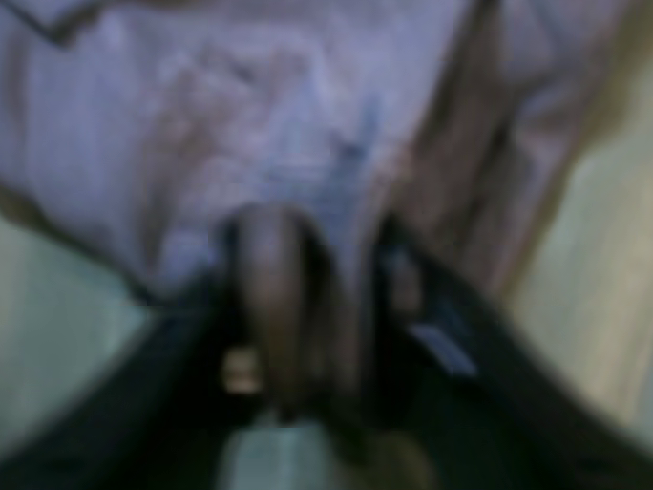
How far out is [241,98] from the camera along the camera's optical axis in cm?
14.5

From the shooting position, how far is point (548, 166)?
4.57 inches

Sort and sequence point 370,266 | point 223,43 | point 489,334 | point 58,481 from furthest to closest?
point 223,43 > point 370,266 > point 489,334 > point 58,481

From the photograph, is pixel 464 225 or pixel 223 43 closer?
pixel 464 225

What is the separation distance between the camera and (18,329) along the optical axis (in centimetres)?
17.2

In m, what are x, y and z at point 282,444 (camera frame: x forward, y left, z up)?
(0.132, 0.011, -0.052)

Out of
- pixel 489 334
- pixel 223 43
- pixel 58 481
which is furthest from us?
pixel 223 43

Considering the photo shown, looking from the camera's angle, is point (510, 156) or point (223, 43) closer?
point (510, 156)

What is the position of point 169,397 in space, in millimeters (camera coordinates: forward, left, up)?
(66, 20, -20)

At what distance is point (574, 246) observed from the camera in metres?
0.118

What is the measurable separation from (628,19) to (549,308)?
6.7 cm

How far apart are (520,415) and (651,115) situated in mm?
90

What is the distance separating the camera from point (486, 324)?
0.261 ft

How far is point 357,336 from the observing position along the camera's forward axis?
0.325ft

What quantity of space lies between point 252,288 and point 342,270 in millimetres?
19

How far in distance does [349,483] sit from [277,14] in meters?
0.122

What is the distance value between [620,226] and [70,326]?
0.157 meters

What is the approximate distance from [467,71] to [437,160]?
0.021 meters

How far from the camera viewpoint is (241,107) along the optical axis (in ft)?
0.474

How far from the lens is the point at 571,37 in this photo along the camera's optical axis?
11.6 centimetres

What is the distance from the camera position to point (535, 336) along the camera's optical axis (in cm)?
11.7

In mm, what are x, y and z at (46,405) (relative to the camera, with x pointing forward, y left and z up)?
(161, 88, -50)

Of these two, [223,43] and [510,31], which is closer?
[510,31]
